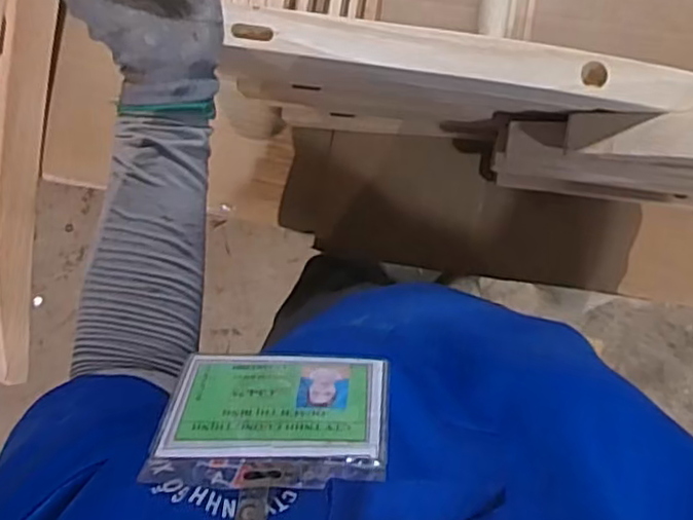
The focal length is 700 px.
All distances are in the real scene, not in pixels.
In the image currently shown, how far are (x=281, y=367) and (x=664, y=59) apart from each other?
0.56m

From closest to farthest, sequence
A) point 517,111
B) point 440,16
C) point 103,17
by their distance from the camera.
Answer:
1. point 103,17
2. point 517,111
3. point 440,16

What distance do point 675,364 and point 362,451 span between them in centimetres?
131.3

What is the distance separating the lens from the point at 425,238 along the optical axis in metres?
0.73

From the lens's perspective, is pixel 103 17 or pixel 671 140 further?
pixel 671 140

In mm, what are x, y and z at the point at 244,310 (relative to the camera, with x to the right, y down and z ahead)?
(-227, 113, 1544)

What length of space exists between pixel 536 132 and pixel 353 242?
0.25 meters

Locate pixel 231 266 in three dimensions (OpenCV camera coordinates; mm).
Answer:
(-253, 15, 1535)

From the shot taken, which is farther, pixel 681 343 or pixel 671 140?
pixel 681 343

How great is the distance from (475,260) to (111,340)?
1.313ft

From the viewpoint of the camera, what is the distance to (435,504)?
0.26 meters

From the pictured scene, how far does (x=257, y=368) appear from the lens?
34.1 cm

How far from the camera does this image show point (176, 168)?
1.480 ft

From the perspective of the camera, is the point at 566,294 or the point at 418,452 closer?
the point at 418,452

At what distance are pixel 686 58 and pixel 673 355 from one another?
0.90 meters

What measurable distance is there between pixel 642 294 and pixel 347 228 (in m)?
0.31

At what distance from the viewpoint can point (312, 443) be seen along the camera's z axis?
0.30 metres

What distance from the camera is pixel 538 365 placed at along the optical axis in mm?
376

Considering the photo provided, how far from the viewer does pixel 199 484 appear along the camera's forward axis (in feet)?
0.92

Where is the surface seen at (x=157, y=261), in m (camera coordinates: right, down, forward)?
(-0.123, 0.001, 0.452)

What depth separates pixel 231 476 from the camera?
0.944 ft

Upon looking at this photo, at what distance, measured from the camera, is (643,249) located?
2.269 feet

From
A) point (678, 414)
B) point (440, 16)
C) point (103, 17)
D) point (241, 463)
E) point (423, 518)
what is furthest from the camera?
point (678, 414)
